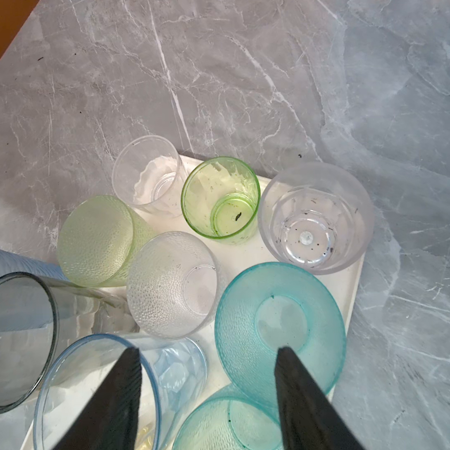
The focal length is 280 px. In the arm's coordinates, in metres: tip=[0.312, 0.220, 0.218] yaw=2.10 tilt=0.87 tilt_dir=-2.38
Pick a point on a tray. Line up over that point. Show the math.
Tray: at (247, 254)
Going straight down, the gripper lands at: (247, 340)
Error right in the picture ~ -0.012 m
Error up in the picture ~ 0.073 m
Picture right, in the arm's axes = (cos(yaw), sin(yaw)) = (cos(2.10), sin(2.10)) = (-0.505, 0.863)
Picture up, in the arm's axes = (-sin(yaw), cos(yaw)) = (-0.863, -0.505)
Move = error right * picture right + error up * picture up = -0.012 * (-0.505, 0.863) + 0.073 * (-0.863, -0.505) = (-0.057, -0.047) m
Target = tip + move = (0.312, 0.220) + (-0.057, -0.047) = (0.255, 0.173) m
Length of the move = sqrt((-0.057)**2 + (-0.047)**2) = 0.074 m
Lined up to begin with (within 0.02 m)? 0.074 >= 0.02, so no
